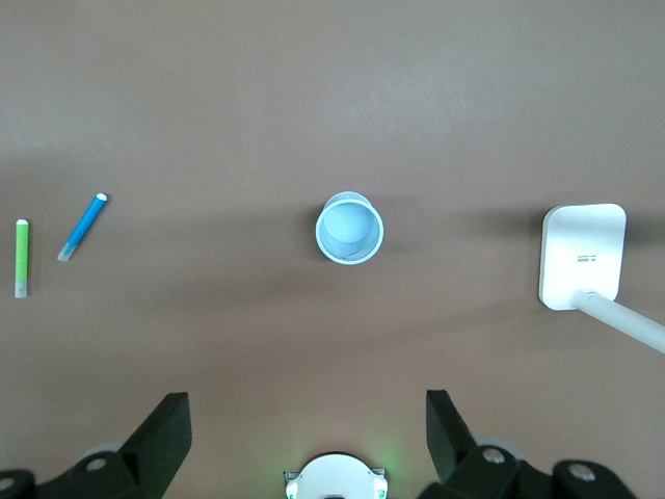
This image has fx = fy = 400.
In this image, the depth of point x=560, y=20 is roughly 55.9cm.
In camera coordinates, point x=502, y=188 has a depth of 61.7cm.
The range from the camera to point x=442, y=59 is 57.4cm.
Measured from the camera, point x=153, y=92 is 58.9cm away.
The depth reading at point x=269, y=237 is 64.0cm.
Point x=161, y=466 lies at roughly 12.4cm from the camera.
